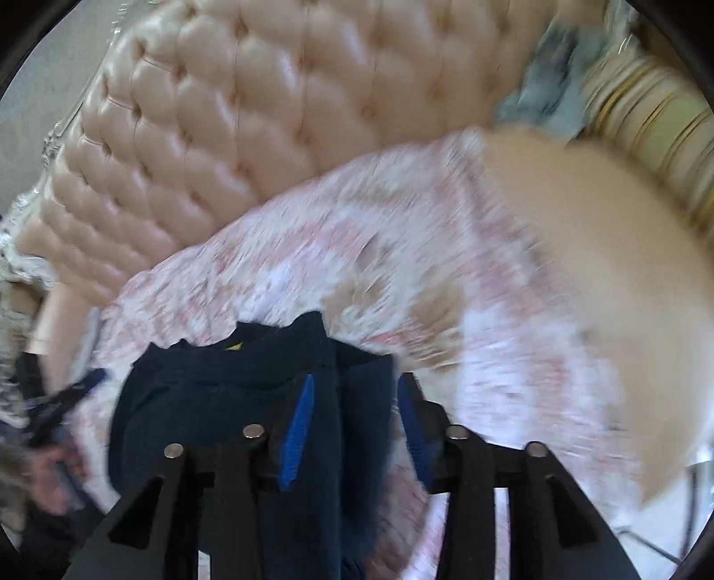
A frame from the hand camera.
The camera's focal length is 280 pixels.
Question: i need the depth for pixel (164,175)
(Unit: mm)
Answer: 435

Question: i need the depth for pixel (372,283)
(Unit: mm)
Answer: 258

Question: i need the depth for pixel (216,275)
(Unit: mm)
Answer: 375

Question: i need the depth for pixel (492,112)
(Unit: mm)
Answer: 406

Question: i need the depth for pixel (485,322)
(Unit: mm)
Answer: 201

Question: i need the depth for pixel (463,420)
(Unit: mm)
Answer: 166

